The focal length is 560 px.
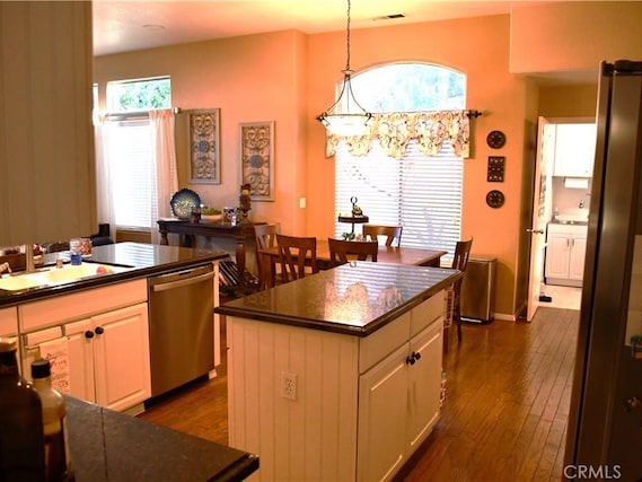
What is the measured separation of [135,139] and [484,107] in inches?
190

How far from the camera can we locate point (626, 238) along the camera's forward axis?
181 cm

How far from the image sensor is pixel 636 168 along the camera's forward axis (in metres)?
1.78

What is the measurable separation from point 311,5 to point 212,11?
106 cm

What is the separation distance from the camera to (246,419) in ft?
7.98

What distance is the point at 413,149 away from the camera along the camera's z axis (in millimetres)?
6174

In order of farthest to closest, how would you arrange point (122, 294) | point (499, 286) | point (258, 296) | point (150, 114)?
1. point (150, 114)
2. point (499, 286)
3. point (122, 294)
4. point (258, 296)

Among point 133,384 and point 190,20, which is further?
point 190,20

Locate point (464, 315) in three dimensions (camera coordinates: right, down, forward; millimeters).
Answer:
(1483, 770, 5762)

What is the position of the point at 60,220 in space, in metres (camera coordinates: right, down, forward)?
(-0.43, -0.03, 0.92)

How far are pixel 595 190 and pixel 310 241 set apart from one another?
9.15 ft

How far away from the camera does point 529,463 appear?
9.68ft

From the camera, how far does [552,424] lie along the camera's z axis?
3.40 metres

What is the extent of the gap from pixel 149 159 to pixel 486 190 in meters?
4.65

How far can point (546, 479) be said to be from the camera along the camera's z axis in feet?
9.16

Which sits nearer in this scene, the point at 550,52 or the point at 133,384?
the point at 133,384

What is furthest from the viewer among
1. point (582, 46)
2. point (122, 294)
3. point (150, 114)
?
point (150, 114)

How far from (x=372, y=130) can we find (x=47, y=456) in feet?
18.3

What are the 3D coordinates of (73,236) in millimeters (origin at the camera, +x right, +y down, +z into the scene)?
(-419, -8, 949)

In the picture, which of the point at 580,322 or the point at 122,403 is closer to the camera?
the point at 580,322

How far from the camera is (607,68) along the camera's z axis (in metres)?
1.84

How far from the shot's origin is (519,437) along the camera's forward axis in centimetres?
324

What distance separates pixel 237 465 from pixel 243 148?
19.3 ft
